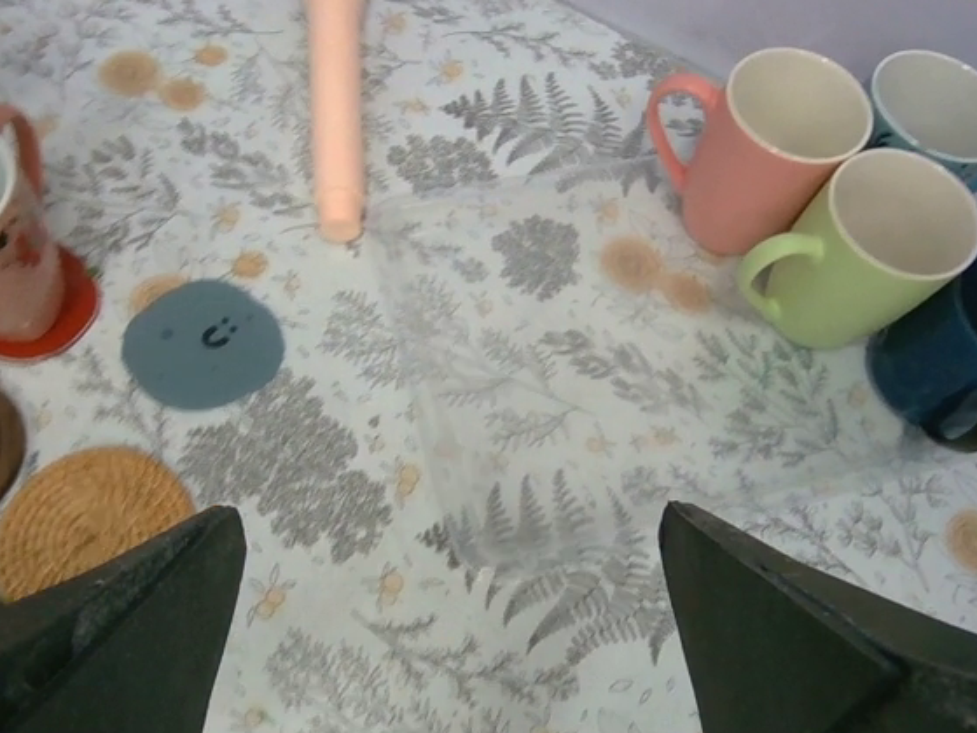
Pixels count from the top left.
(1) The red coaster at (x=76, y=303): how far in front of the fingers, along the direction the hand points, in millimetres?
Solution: Roughly 253 millimetres.
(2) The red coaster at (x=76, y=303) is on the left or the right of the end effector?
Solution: Left.
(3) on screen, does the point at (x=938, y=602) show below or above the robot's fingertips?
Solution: Below.
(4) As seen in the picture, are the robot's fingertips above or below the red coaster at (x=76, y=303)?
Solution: Below.
